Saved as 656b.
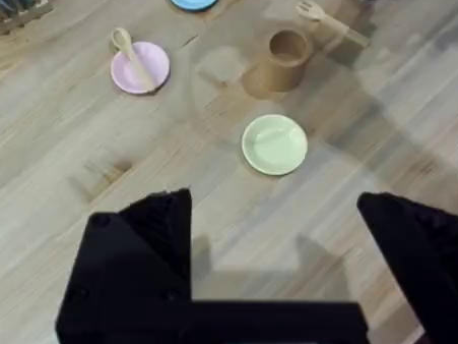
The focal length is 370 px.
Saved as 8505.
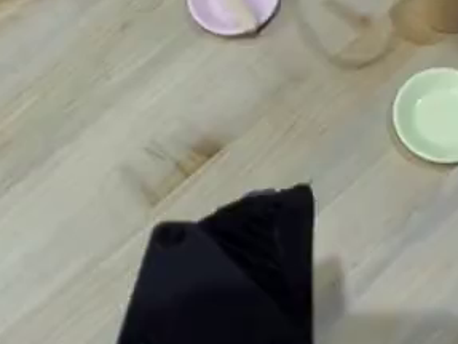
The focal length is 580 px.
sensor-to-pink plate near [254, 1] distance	499 millimeters
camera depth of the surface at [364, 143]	450 millimeters
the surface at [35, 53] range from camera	531 millimeters
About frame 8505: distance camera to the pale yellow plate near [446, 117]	439 millimeters
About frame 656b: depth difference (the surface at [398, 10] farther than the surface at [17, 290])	136 millimeters
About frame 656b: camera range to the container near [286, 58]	485 millimeters
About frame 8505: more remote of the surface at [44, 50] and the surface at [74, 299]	The surface at [44, 50]
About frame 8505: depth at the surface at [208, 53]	499 millimeters
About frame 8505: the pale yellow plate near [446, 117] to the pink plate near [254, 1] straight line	191 millimeters
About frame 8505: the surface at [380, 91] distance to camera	460 millimeters
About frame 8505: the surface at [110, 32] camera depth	523 millimeters
